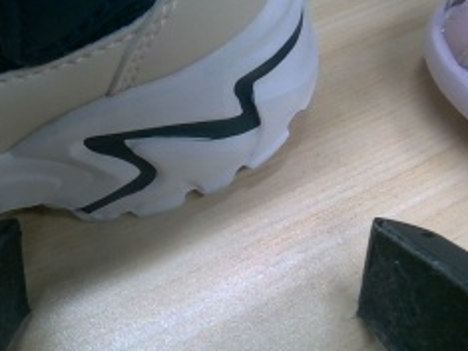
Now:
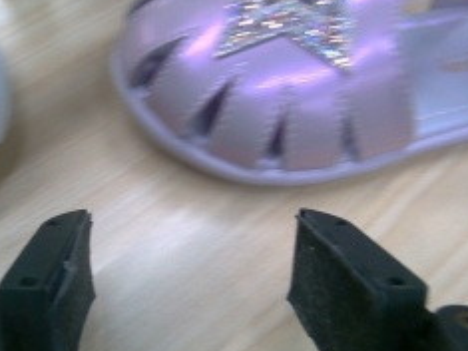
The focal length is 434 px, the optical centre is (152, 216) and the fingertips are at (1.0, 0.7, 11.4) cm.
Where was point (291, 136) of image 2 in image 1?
out of view
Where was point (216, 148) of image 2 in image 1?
out of view
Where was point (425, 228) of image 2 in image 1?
out of view
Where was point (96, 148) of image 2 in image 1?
[386, 133]
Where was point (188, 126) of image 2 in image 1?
out of view
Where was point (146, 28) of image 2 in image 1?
out of view
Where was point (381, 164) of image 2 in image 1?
out of view
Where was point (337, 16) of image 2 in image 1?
out of view
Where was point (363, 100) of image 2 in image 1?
out of view
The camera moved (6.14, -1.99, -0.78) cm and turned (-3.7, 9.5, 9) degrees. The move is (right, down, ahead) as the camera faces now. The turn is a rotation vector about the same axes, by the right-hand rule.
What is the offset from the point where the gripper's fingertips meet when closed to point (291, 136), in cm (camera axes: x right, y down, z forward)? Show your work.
In image 1: out of view, so can't triangulate
Depth ≈ 12.2 cm
Right of the camera = (x - centre x) * depth / focal length = (291 - 152) * 12.2 / 434 = 3.9 cm
Down from the camera = (y - centre y) * depth / focal length = (136 - 216) * 12.2 / 434 = -2.2 cm
Offset = (right, down, depth) - fingertips = (3.9, -2.2, 12.2) - (1.0, 0.7, 11.4) = (2.9, -2.9, 0.8) cm
If I closed now, would that point be between the fingertips? no
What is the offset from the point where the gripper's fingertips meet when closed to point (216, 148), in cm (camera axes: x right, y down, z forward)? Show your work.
In image 1: out of view, so can't triangulate
Depth ≈ 12.4 cm
Right of the camera = (x - centre x) * depth / focal length = (216 - 152) * 12.4 / 434 = 1.8 cm
Down from the camera = (y - centre y) * depth / focal length = (148 - 216) * 12.4 / 434 = -1.9 cm
Offset = (right, down, depth) - fingertips = (1.8, -1.9, 12.4) - (1.0, 0.7, 11.4) = (0.8, -2.6, 1.0) cm
If I closed now, would that point be between the fingertips? no
